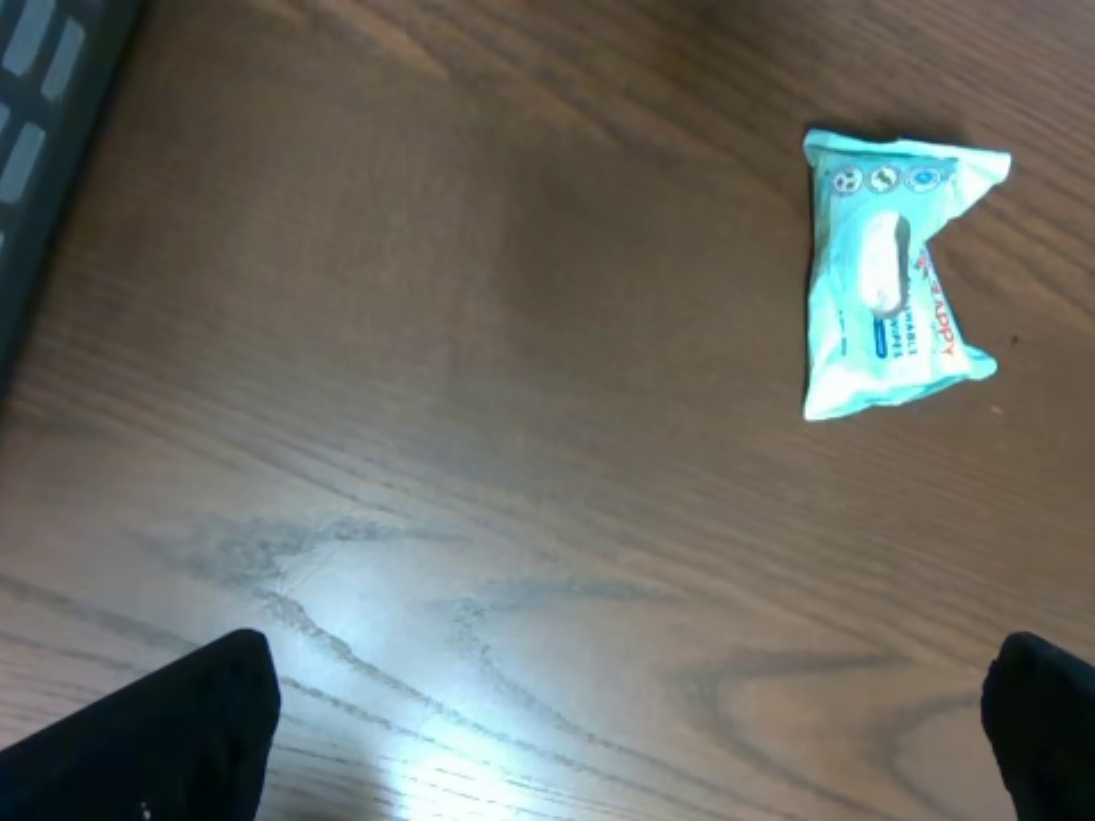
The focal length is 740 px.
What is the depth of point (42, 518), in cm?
28.6
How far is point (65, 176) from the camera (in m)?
0.270
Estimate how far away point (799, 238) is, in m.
0.341
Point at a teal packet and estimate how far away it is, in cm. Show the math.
Location: (890, 354)
Edge pixels: (906, 140), (906, 402)
Size in the image = 402 - 140 = 262 px
Physical size ≈ 12.0 cm
Distance = focal length · physical size / size in the image = 740 · 12.0 / 262 = 33.9 cm
